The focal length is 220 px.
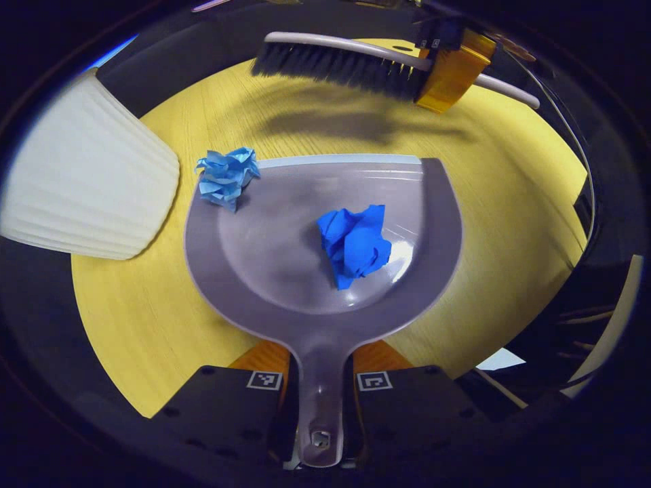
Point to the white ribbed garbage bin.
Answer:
(83, 183)

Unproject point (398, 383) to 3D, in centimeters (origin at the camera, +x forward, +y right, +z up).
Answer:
(6.5, 3.0, -6.3)

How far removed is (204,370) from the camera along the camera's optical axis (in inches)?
2.69

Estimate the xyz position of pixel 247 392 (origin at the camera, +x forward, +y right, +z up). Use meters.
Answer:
(0.059, -0.029, -0.065)

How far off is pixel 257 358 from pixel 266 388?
2.9cm

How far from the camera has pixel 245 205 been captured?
0.474ft

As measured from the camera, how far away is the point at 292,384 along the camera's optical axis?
7.5 centimetres

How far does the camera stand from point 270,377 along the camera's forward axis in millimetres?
72

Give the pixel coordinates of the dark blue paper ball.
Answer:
[354,245]

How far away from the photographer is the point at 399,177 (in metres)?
0.14

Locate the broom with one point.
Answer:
(347,64)

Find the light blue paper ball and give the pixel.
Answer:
(226, 177)

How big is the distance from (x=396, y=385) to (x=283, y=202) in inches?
5.46

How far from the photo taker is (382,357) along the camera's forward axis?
9.1 centimetres

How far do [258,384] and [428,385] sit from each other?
0.07 metres

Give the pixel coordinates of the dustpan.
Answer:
[293,271]

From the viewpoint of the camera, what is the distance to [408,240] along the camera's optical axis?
0.459ft

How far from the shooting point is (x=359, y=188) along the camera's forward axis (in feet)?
0.47

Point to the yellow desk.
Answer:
(497,203)

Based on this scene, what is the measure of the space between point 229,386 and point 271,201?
0.13 m
